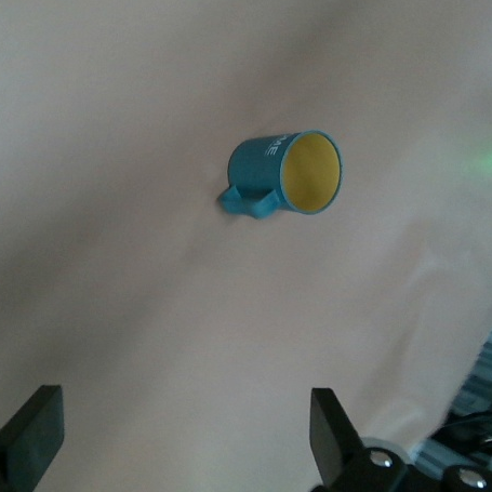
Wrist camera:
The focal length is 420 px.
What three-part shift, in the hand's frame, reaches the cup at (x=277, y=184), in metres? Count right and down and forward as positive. (+0.069, -0.091, +0.239)
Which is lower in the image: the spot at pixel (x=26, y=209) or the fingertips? the fingertips
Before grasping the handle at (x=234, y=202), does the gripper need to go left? no
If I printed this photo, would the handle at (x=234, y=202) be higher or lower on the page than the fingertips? higher
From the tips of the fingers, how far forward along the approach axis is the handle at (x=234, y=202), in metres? 0.288
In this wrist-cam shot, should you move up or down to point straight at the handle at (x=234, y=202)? up
